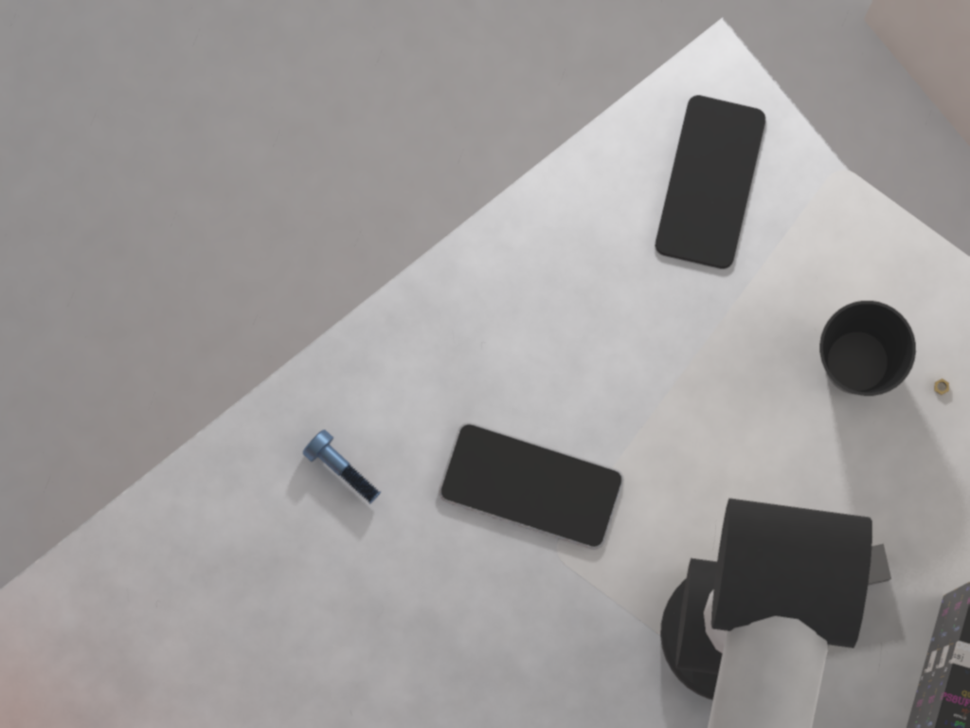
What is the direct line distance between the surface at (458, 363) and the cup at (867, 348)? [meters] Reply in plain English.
Approximately 0.37 m.
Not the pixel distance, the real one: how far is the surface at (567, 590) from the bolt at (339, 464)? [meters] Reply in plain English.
Close to 0.24 m.
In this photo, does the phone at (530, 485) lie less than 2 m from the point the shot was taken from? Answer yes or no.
No
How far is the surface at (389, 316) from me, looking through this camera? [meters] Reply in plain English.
I'd say 3.23 m.
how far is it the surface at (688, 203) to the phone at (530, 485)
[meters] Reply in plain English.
They're about 0.30 m apart.
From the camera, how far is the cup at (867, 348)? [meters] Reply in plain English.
Roughly 3.22 m from the viewpoint.
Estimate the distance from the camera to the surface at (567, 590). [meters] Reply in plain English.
The depth is 3.20 m.
